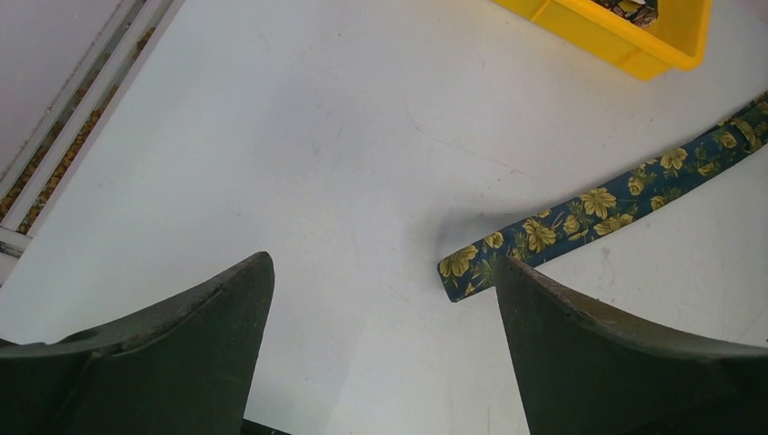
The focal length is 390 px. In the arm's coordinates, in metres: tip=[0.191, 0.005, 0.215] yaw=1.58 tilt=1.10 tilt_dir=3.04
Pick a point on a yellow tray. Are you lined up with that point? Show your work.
Yellow tray: pixel (659, 47)
Where the gripper would land if lowered vertically: (332, 284)
Gap right in the picture: about 0.339 m
Gap up in the picture: about 0.251 m
Picture right, in the arm's axes = (cos(yaw), sin(yaw)) = (cos(1.58), sin(1.58)) = (-0.009, 1.000)
Picture up, in the arm's axes = (-sin(yaw), cos(yaw)) = (-1.000, -0.009)
Move = gap right * picture right + gap up * picture up = 0.339 * (-0.009, 1.000) + 0.251 * (-1.000, -0.009) = (-0.254, 0.337) m
Target = tip + move = (0.191, 0.005) + (-0.254, 0.337) = (-0.063, 0.342) m
Length of the move = sqrt((-0.254)^2 + 0.337^2) = 0.422 m
Lined up (within 0.02 m)? 0.422 >= 0.02, so no
